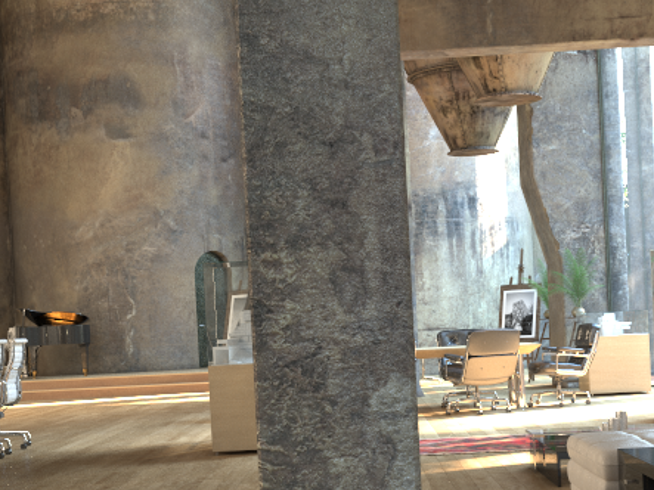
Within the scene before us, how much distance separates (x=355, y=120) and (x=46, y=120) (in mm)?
22541

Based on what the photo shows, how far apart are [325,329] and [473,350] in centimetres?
984

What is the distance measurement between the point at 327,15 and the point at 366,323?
0.85m

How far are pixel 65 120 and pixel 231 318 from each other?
2753 cm

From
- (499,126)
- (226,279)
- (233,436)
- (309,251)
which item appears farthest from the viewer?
(226,279)

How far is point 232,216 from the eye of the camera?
85.1 ft

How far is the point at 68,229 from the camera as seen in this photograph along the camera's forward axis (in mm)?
25057

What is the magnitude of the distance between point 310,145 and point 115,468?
257 inches

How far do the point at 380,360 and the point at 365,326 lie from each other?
0.10 m

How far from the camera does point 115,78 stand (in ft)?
82.1

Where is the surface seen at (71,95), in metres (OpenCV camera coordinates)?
(-4.89, -2.84, 25.14)

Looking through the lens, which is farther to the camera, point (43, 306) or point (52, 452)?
point (43, 306)

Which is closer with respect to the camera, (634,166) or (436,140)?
(436,140)

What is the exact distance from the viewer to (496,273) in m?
25.2

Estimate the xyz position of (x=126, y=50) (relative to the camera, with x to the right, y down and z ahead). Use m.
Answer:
(-3.82, -3.66, 25.09)

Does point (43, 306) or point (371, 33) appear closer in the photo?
point (371, 33)

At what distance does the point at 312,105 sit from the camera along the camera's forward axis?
3605 mm

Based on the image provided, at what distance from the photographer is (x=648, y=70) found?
2976 centimetres

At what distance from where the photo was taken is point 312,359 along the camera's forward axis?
3.56m

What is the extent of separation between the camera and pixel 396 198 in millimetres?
3583

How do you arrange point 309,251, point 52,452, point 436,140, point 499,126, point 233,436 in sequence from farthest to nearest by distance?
point 436,140
point 499,126
point 52,452
point 233,436
point 309,251

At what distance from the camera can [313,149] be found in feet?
11.8

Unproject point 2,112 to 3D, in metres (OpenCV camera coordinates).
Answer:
(-6.65, -2.68, 26.86)
